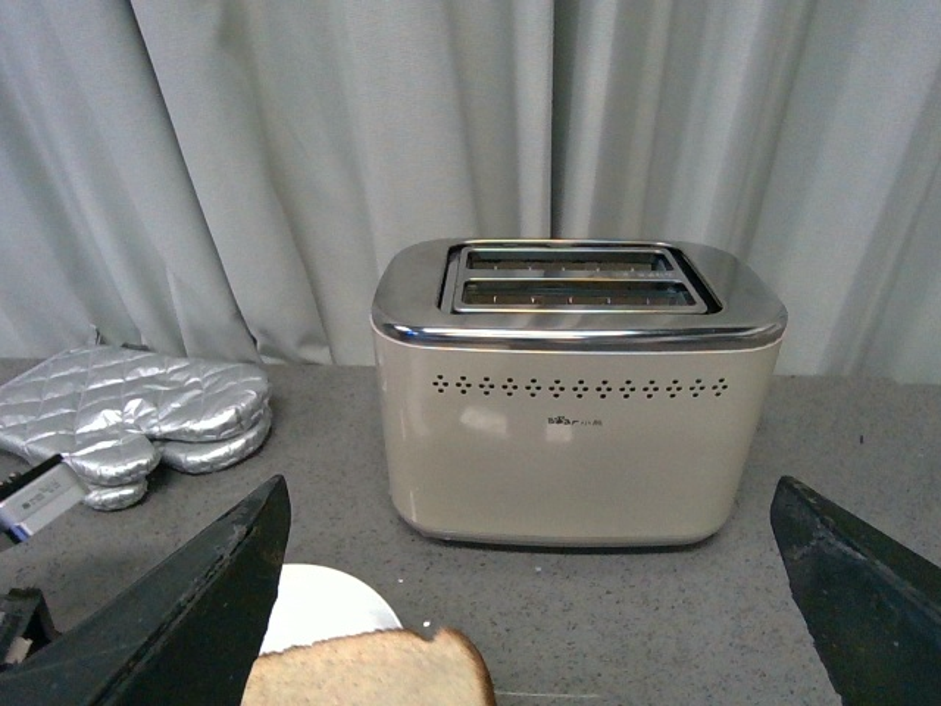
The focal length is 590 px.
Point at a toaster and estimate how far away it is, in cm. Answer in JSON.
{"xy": [574, 386], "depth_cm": 33.3}
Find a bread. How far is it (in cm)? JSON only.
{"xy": [390, 668], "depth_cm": 31.1}
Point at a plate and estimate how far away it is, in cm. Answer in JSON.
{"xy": [321, 603], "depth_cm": 36.8}
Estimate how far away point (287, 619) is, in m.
0.365
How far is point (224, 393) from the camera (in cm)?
51.1
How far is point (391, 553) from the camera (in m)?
0.415
